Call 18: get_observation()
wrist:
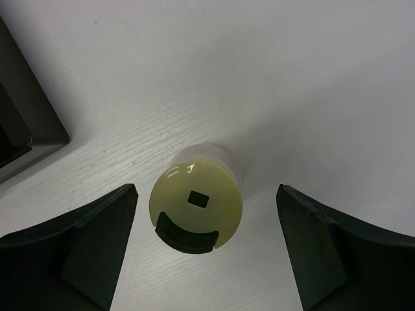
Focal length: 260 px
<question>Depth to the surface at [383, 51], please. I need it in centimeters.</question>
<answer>22.1 centimeters</answer>
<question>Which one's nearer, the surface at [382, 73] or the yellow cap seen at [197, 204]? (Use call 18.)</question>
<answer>the yellow cap seen at [197, 204]</answer>
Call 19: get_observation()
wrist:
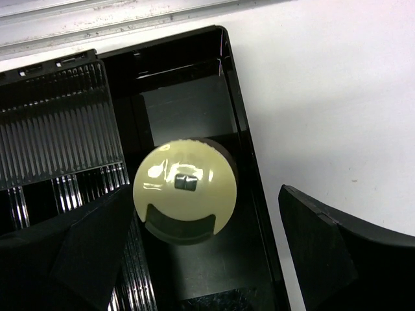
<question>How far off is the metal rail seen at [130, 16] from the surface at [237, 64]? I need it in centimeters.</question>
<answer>11.8 centimeters</answer>
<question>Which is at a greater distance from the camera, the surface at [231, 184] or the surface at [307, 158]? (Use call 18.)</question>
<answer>the surface at [307, 158]</answer>
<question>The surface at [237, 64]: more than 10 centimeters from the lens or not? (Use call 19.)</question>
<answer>yes</answer>
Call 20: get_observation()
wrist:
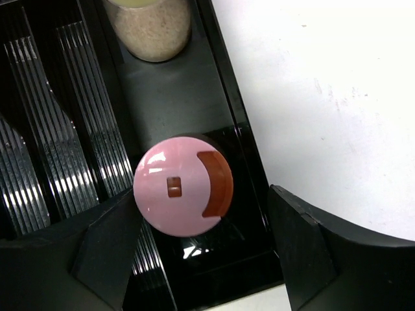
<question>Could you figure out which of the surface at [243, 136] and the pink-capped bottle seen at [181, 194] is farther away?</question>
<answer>the surface at [243, 136]</answer>
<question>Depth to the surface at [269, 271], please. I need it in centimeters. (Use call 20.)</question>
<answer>19.8 centimeters</answer>
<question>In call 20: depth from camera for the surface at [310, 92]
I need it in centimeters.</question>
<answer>23.0 centimeters</answer>
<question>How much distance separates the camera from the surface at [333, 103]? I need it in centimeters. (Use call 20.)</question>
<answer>23.1 centimeters</answer>
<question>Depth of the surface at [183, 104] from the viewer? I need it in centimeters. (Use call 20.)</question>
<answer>22.3 centimeters</answer>
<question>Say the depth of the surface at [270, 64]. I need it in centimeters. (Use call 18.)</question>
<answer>22.4 centimeters</answer>
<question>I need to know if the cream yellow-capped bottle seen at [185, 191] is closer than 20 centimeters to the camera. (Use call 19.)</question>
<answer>yes</answer>
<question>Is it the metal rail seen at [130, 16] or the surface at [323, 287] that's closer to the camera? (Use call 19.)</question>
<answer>the surface at [323, 287]</answer>
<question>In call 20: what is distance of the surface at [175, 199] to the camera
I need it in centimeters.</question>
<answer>11.8 centimeters</answer>
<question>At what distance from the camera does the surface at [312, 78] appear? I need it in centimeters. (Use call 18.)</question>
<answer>22.4 centimeters</answer>
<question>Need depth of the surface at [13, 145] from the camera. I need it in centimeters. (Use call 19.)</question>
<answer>18.8 centimeters</answer>
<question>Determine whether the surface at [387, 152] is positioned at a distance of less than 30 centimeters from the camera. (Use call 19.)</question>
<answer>yes</answer>
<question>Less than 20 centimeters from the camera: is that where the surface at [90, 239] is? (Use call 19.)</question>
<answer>yes</answer>
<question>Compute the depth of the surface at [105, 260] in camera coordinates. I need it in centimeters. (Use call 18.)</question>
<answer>10.7 centimeters</answer>
